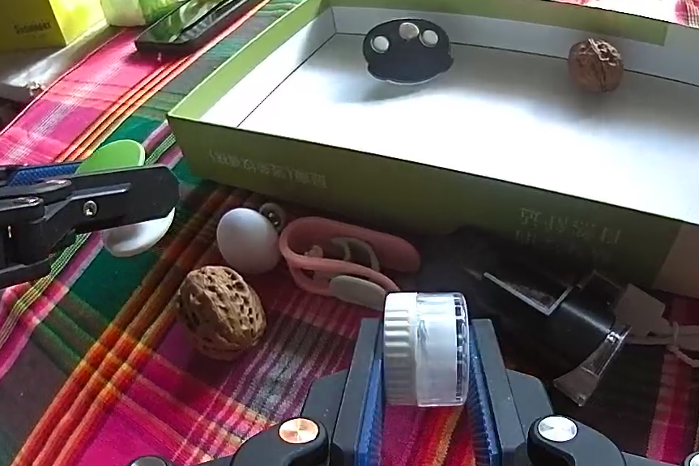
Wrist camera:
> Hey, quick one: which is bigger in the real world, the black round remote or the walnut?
The black round remote.
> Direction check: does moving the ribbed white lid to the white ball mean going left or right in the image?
Left.
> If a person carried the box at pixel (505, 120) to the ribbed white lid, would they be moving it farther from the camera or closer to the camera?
Closer.
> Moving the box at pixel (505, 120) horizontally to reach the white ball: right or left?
Left.
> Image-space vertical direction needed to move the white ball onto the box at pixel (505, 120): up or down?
Up.
